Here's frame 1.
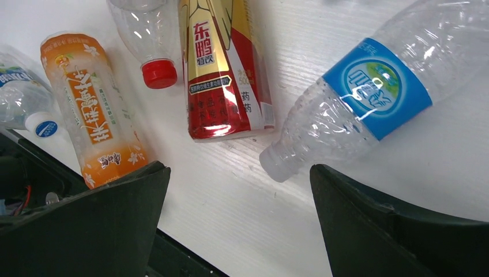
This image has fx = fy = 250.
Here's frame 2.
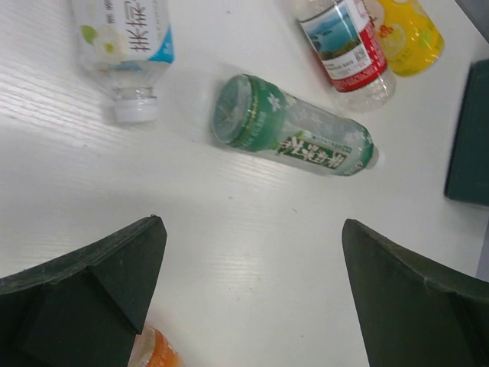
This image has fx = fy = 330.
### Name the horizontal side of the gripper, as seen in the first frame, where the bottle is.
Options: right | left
right

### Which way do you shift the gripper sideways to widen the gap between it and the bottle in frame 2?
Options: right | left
right

